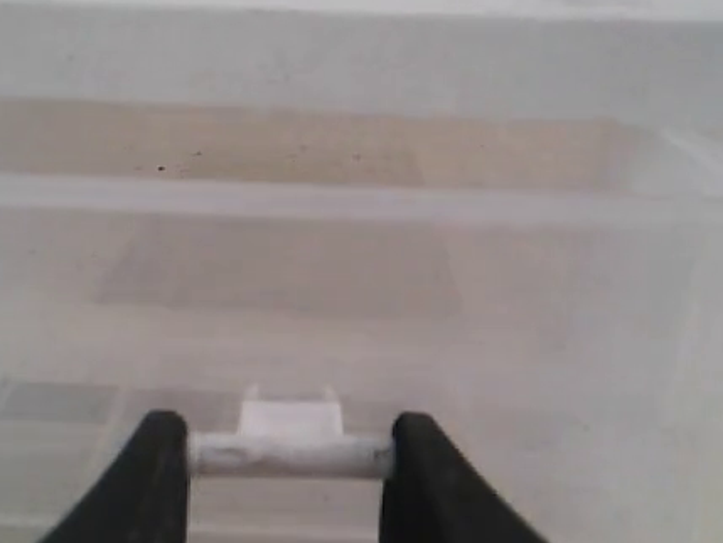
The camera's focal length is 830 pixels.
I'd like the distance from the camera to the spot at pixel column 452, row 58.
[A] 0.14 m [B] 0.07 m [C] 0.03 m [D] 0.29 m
A
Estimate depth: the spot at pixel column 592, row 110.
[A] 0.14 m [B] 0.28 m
A
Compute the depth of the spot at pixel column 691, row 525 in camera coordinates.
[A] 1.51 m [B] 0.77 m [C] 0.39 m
C
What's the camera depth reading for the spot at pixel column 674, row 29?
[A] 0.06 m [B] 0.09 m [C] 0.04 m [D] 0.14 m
D
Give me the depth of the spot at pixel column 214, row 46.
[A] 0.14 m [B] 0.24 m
A
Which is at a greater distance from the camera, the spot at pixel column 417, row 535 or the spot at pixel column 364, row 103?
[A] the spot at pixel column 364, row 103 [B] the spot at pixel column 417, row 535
A
